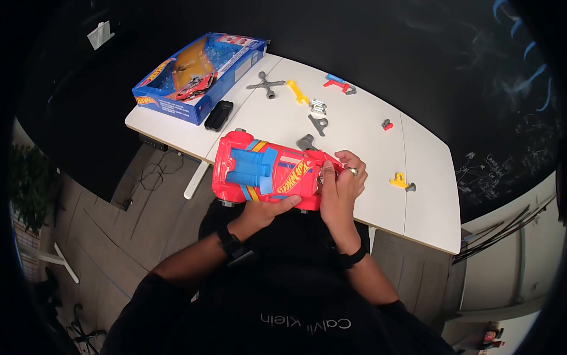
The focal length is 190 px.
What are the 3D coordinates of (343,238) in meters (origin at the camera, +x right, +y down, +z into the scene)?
(0.103, 0.106, 0.295)

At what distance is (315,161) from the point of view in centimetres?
31.6

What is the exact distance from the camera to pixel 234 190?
26.8 cm

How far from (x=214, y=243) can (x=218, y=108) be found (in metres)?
0.381

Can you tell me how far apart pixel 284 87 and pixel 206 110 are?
29.0 centimetres

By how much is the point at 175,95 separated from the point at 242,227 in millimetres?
402

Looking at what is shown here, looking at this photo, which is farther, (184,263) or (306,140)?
(306,140)

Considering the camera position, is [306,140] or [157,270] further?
[306,140]

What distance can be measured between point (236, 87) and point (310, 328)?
67.0 cm

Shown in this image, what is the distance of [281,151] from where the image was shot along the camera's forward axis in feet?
0.941

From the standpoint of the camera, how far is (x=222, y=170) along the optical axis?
26.4cm

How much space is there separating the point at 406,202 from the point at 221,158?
54.6 centimetres

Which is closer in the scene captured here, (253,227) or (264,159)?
(264,159)

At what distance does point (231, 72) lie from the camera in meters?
0.515

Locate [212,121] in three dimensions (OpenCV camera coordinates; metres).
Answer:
(-0.203, -0.160, 0.484)

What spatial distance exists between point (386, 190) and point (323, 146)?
0.242 metres

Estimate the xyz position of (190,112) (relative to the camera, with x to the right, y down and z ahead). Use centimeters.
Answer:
(-25.5, -17.8, 43.8)

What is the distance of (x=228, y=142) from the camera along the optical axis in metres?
0.269

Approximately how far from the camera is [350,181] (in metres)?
0.305

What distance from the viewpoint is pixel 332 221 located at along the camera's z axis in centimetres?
29.5

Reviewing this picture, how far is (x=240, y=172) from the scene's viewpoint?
0.938ft
